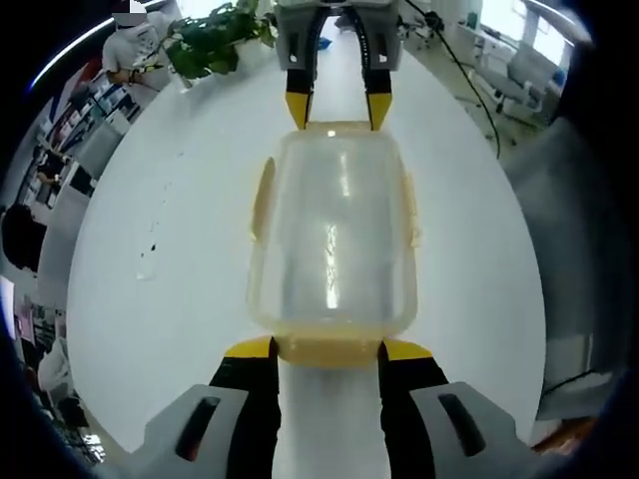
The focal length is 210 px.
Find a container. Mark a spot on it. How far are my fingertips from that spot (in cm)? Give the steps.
Where the fingertips would meet: pixel (322, 320), depth ≈ 12.4 cm
Container: pixel (333, 283), depth ≈ 18.5 cm
Ahead = object depth − fingertip depth = 18.5 − 12.4 = 6.1 cm
Right of the fingertips ≈ 0.9 cm
Down from the fingertips ≈ -1.1 cm
Distance = √(ahead² + right² + down²) = √(6.1² + 0.9² + (-1.1)²) = 6.3 cm
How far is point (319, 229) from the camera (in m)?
0.207
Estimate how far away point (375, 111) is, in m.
0.167
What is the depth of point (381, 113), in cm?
16.8
